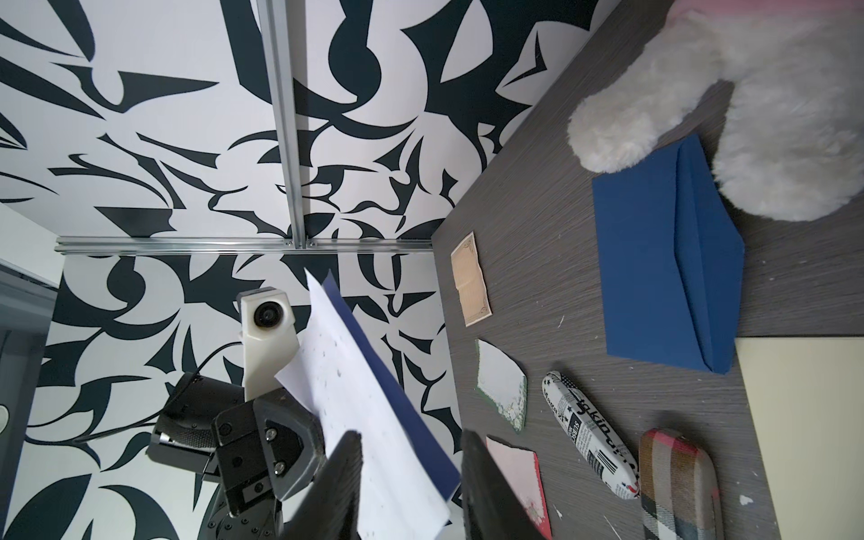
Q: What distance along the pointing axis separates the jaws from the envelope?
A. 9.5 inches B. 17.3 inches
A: A
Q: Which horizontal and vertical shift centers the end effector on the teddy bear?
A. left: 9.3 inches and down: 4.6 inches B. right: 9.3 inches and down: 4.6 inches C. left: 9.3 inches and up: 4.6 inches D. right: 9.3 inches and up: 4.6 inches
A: D
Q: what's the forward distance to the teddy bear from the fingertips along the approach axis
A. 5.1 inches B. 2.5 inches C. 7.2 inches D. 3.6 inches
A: C
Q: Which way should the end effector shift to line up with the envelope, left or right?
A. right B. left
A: A
